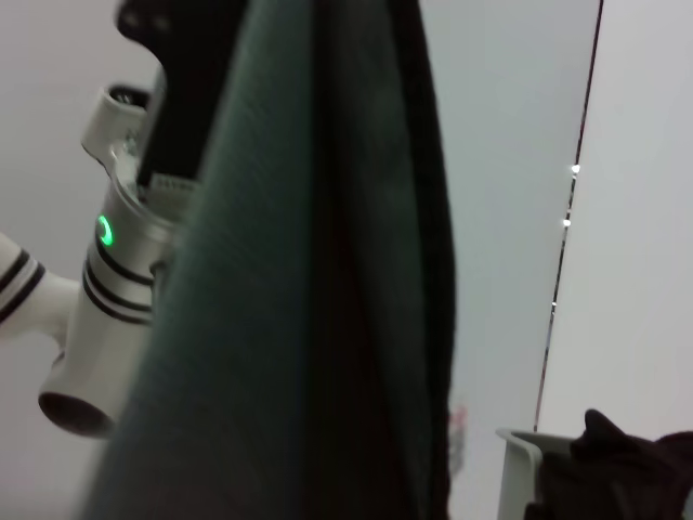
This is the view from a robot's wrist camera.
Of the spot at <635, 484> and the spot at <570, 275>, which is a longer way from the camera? The spot at <570, 275>.
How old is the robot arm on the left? Can't tell from the photo
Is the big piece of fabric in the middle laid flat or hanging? Hanging
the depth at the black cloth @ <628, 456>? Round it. 36 cm.
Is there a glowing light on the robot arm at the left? Yes, a light is glowing on the robot arm.
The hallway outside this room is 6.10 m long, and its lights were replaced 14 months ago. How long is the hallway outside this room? The hallway outside this room is 6.10 m long.
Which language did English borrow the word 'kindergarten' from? English borrowed 'kindergarten' from German.
